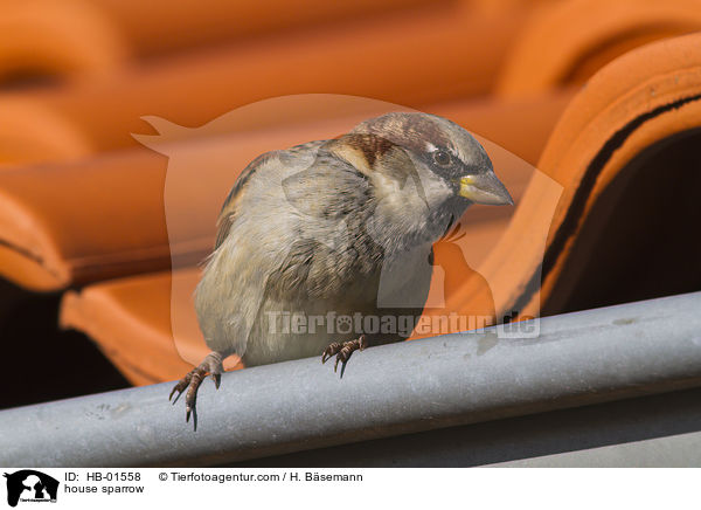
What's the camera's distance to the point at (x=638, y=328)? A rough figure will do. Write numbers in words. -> two hundred thirty-four millimetres
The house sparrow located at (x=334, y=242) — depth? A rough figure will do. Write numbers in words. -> two hundred ninety-nine millimetres
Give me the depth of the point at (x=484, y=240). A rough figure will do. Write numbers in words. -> three hundred eighteen millimetres
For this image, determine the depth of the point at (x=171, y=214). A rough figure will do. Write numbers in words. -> three hundred eighteen millimetres
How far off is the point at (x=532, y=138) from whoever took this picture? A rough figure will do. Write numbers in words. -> three hundred six millimetres
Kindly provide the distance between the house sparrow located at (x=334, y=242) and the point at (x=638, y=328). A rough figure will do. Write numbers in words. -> eighty-seven millimetres
